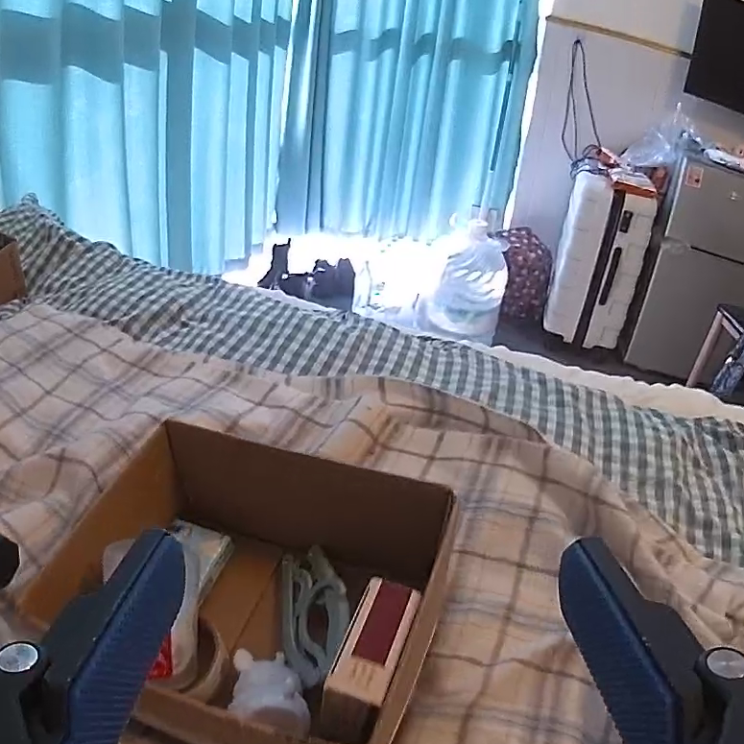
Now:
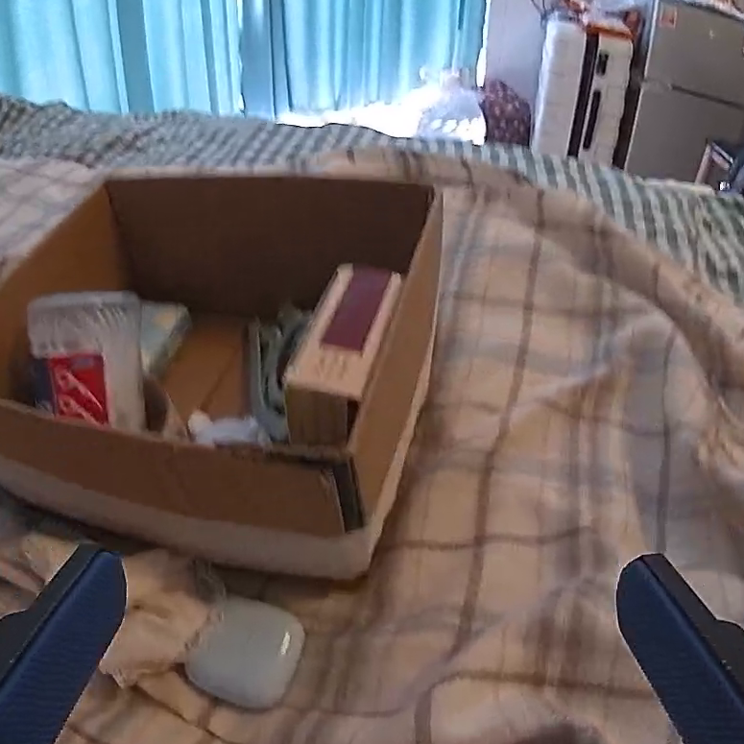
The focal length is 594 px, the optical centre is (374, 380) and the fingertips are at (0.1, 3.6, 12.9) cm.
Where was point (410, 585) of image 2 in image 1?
out of view
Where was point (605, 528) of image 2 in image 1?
out of view
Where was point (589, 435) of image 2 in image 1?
[554, 688]
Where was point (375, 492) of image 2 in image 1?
out of view
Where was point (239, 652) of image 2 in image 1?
out of view
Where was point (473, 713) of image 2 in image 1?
out of view
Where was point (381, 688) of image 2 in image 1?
out of view
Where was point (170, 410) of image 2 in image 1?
[219, 645]
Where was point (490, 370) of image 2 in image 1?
[481, 626]
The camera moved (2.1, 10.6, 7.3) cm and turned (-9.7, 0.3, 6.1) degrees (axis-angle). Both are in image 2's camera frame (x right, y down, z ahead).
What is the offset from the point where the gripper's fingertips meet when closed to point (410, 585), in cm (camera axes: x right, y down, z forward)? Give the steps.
Same point in image 1: out of view, so can't triangulate
Depth by eye ≈ 26.1 cm
Right of the camera ≈ 1.7 cm
Down from the camera ≈ 9.4 cm
From the fingertips = (right, down, depth) − fingertips = (1.7, 9.4, 26.1) − (0.1, 3.6, 12.9) = (1.6, 5.8, 13.2) cm
If I closed now, would that point be between the fingertips? no
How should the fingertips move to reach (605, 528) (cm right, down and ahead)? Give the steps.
Same point in image 1: out of view, so can't triangulate
Depth by eye ≈ 25.9 cm
Right of the camera ≈ 10.9 cm
Down from the camera ≈ 7.0 cm
From the fingertips = (right, down, depth) − fingertips = (10.9, 7.0, 25.9) − (0.1, 3.6, 12.9) = (10.8, 3.4, 13.0) cm
If I closed now, would that point be between the fingertips? no
